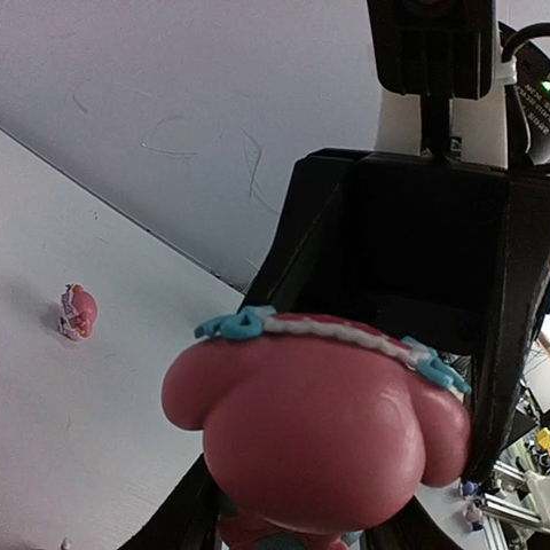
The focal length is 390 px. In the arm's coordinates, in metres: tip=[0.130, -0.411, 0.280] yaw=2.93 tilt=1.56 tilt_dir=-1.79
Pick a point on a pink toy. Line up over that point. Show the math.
Pink toy: at (315, 429)
Where the gripper would land: (291, 469)
Gap right in the picture ≈ -0.016 m (measured parallel to the ground, though from here the point appears right of the landing spot)
Gap up in the picture ≈ -0.014 m (measured parallel to the ground, though from here the point appears above the landing spot)
Picture right, in the arm's axes = (cos(yaw), sin(yaw)) = (cos(2.93), sin(2.93)) = (-0.978, 0.210)
Picture up, in the arm's axes = (-sin(yaw), cos(yaw)) = (-0.210, -0.978)
Move = gap right · picture right + gap up · picture up = -0.016 · (-0.978, 0.210) + (-0.014) · (-0.210, -0.978) = (0.019, 0.010) m
Target = tip + move = (0.130, -0.411) + (0.019, 0.010) = (0.149, -0.401) m
Distance to move = √(0.019² + 0.010²) = 0.021 m
Lined up before moving (within 0.02 m)? 0.021 ≥ 0.02, so no
